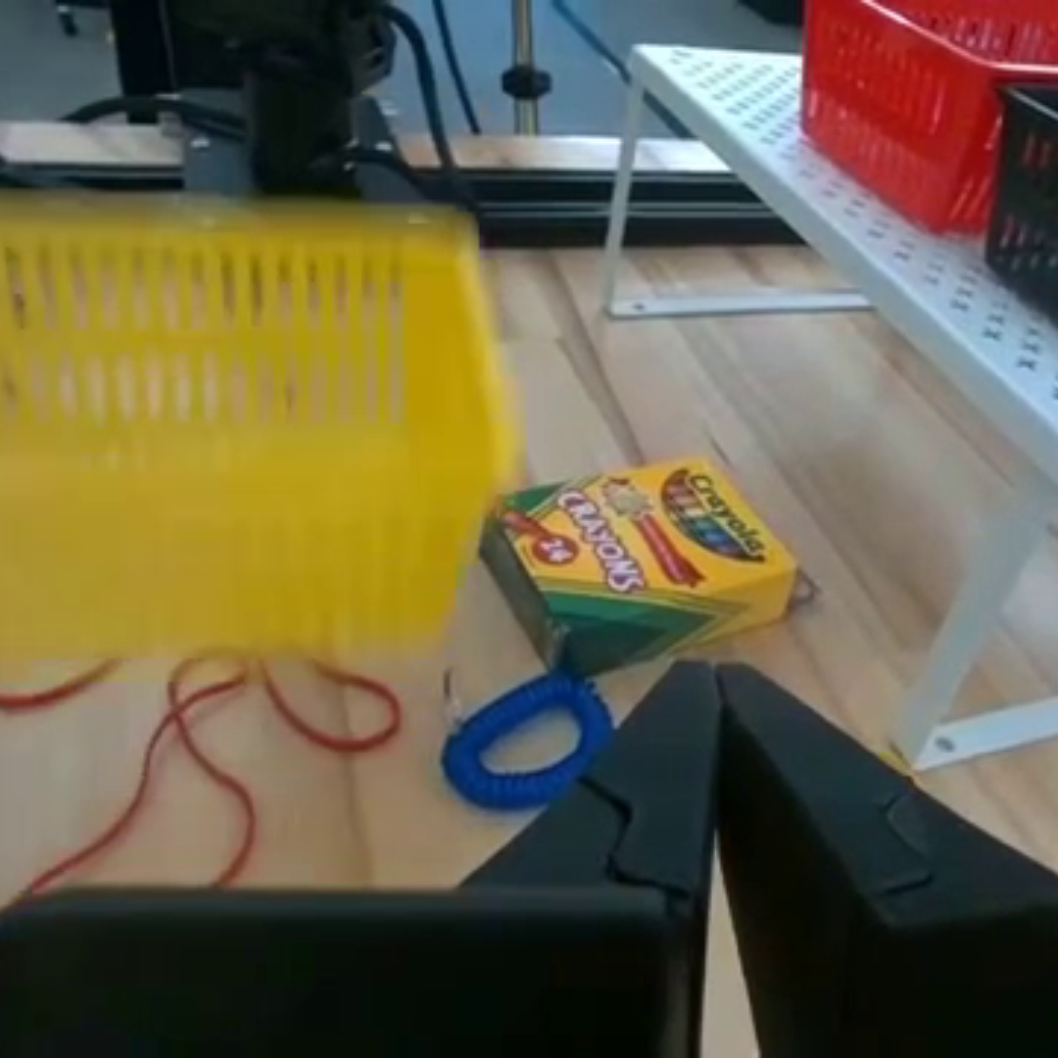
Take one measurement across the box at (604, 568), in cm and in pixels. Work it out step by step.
Actual span ≈ 10.0 cm
Opposite edges: (507, 596), (761, 523)
Span in pixels = √((761 − 507)² + (596 − 523)²) = 264 px
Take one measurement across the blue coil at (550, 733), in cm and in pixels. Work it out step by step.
Actual span ≈ 5.4 cm
Opposite edges: (457, 789), (601, 703)
Span in pixels = √((601 − 457)² + (789 − 703)²) = 168 px
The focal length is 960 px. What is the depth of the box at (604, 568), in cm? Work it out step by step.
Distance from the camera = focal length × actual span ÷ span in pixels = 960 × 10.0 ÷ 264 = 36.4 cm
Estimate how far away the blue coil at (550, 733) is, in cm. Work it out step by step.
Distance from the camera = focal length × actual span ÷ span in pixels = 960 × 5.4 ÷ 168 = 30.9 cm
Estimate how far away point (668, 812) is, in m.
0.069
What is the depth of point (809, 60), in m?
0.351
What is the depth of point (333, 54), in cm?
46.7
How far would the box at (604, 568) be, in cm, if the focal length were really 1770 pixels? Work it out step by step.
Distance from the camera = focal length × actual span ÷ span in pixels = 1770 × 10.0 ÷ 264 = 67.0 cm
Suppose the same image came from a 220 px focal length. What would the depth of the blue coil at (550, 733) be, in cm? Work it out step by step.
Distance from the camera = focal length × actual span ÷ span in pixels = 220 × 5.4 ÷ 168 = 7.1 cm
